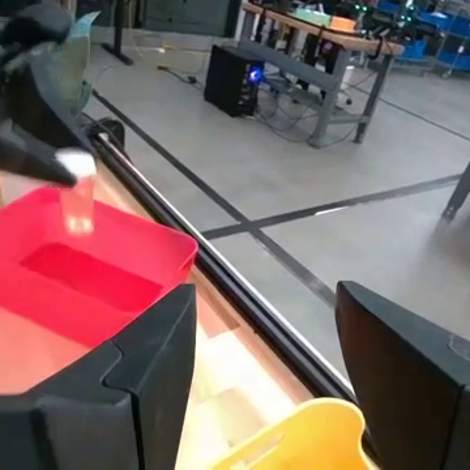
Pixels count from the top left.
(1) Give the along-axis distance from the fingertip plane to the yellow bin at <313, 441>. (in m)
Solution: 0.125 metres
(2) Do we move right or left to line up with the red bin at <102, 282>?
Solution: left
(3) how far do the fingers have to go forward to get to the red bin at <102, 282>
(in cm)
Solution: 30.0 centimetres
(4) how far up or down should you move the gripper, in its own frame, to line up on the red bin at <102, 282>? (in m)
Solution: 0.147 metres down
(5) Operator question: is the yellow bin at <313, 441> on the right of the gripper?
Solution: yes
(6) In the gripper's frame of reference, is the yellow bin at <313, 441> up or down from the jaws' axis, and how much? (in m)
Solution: 0.179 metres down
